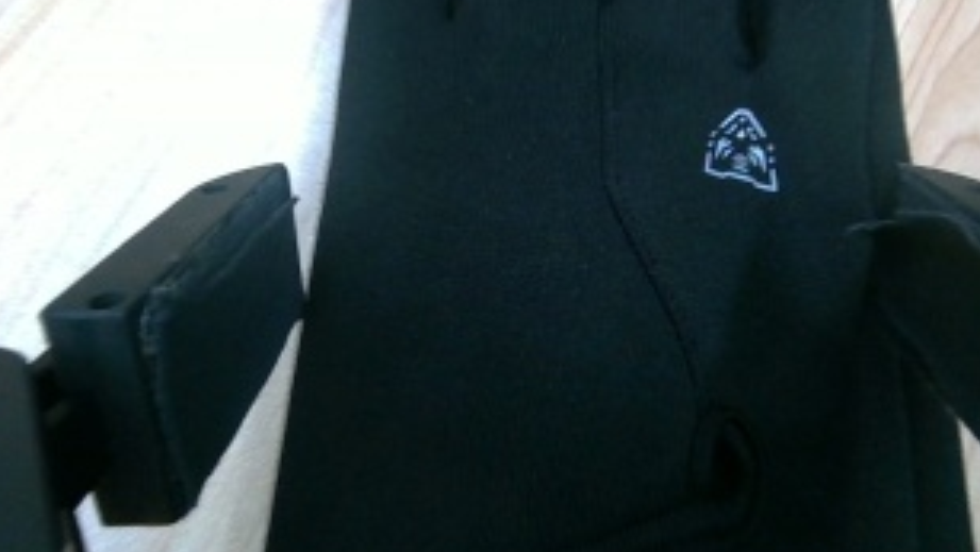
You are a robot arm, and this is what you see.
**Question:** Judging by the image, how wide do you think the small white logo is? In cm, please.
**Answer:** ~1.1 cm

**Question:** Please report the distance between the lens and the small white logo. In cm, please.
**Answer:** ~12.4 cm

